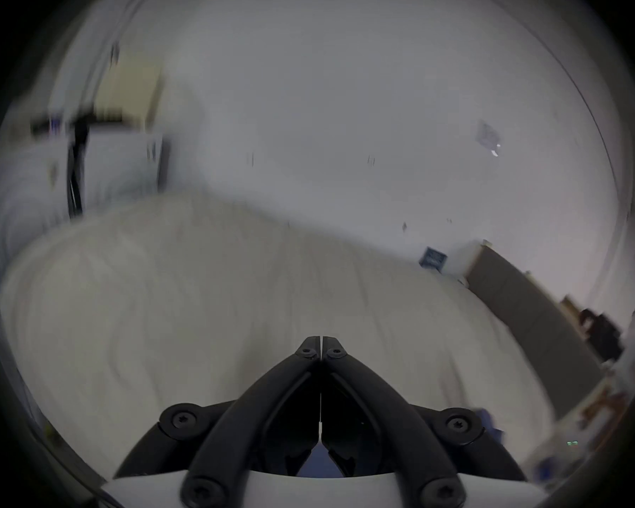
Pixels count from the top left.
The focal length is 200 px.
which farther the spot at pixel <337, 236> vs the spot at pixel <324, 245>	The spot at pixel <337, 236>
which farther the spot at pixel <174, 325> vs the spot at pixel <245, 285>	The spot at pixel <245, 285>
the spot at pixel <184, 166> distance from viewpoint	1.064 m
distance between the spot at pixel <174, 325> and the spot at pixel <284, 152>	0.987 m
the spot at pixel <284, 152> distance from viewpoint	1.006 m
